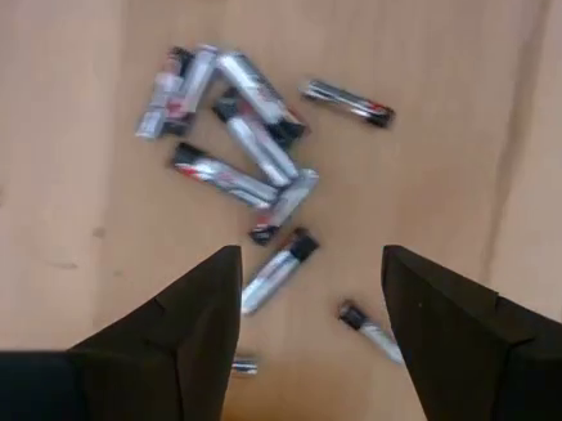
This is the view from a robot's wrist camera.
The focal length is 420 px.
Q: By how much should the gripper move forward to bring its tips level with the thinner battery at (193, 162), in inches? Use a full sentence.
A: The gripper's remaining advance to be level with the thinner battery at (193, 162) is 3 inches.
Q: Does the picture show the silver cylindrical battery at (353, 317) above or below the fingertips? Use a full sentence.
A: The silver cylindrical battery at (353, 317) appears below the fingertips in the picture.
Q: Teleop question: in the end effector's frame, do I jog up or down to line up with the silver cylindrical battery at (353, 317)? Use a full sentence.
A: In the gripper's frame, pointing straight at the silver cylindrical battery at (353, 317) requires the gripper to move down.
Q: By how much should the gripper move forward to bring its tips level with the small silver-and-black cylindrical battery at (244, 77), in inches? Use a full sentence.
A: The gripper's remaining advance to be level with the small silver-and-black cylindrical battery at (244, 77) is 4 inches.
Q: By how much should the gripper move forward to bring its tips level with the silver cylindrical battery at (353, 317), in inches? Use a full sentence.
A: The gripper's remaining advance to be level with the silver cylindrical battery at (353, 317) is 3 inches.
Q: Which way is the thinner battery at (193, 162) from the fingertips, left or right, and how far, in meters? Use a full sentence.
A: The horizontal offset in the image from the tool tip to the thinner battery at (193, 162) is 0.05 meters left.
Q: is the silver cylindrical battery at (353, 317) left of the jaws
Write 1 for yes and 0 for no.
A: 0
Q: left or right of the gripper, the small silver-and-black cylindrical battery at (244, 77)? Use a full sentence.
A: With the gripper as reference, the small silver-and-black cylindrical battery at (244, 77) sits to the left.
